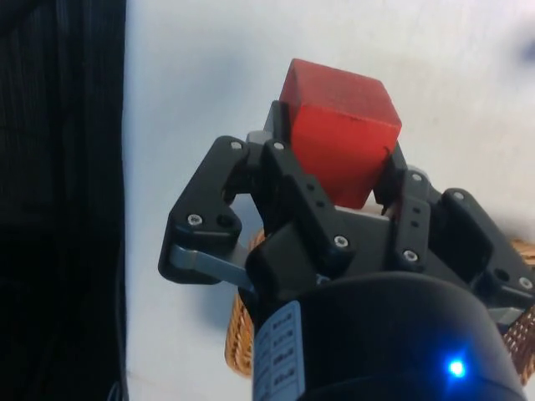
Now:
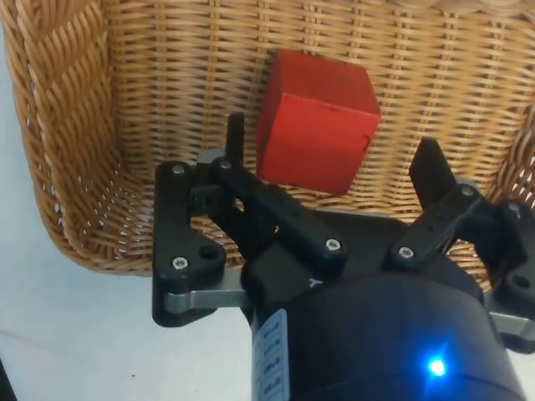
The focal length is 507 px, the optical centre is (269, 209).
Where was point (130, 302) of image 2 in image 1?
[231, 389]
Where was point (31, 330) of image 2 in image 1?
out of view
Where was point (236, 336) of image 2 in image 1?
out of view
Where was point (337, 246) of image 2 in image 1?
moved
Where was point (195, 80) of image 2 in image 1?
hidden
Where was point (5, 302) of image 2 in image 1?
[145, 386]
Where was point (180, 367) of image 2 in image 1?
out of view
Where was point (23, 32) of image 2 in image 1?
hidden
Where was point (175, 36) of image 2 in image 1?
hidden
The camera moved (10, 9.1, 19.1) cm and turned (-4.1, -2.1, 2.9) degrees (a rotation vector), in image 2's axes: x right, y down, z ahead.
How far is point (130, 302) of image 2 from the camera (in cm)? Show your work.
Same point in image 1: (231, 389)
Lens distortion: small
Corrected for the turn = (231, 389) rotated by (4.1, 2.1, -2.9) degrees = (258, 350)
Shift in x = 258 - 130 = 128 px
Pixels from centre = 258 - 269 = -11 px
Depth = (focal length × move right - pixels from centre × move ahead) / shift = (507 × 10 - (-11) × 19.1) / 128 = (5070 - (-210.1)) / 128 = 5280.1 / 128 = 41.3 cm
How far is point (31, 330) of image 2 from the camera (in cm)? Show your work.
Same point in image 1: out of view, so can't triangulate
Estimated depth ≈ 43.4 cm
